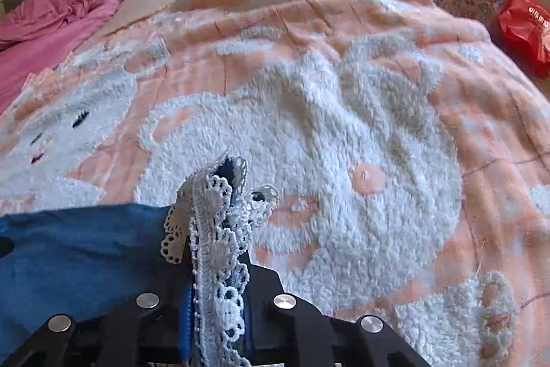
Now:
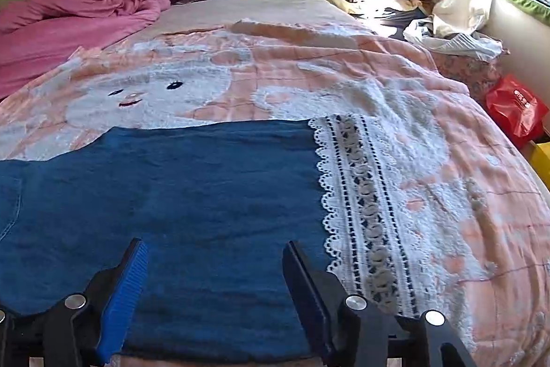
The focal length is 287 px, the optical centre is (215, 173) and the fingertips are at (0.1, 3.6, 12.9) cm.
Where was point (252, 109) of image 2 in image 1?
[134, 153]
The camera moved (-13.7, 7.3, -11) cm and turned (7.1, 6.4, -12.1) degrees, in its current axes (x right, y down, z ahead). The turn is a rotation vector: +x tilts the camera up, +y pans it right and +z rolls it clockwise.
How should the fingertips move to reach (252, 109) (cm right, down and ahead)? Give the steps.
Same point in image 1: (134, 153)
Lens distortion: small
Without the rotation = (134, 153) rotated by (-7.1, -6.4, 12.1) degrees = (101, 168)
Parallax in x = 101 − 252 = -151 px
Pixels from centre = 101 − 215 = -114 px
Depth = (focal length × move right − pixels from centre × move ahead) / parallax = (287 × (-13.7) − (-114) × (-11)) / (-151) = (-3931.9 − 1254) / (-151) = -5185.9 / (-151) = 34.3 cm
Right of the camera ≈ 4.5 cm
Down from the camera ≈ -7.9 cm
From the fingertips = (right, down, depth) − fingertips = (4.5, -7.9, 34.3) − (0.1, 3.6, 12.9) = (4.4, -11.5, 21.4) cm
If I closed now, would that point be between the fingertips? no
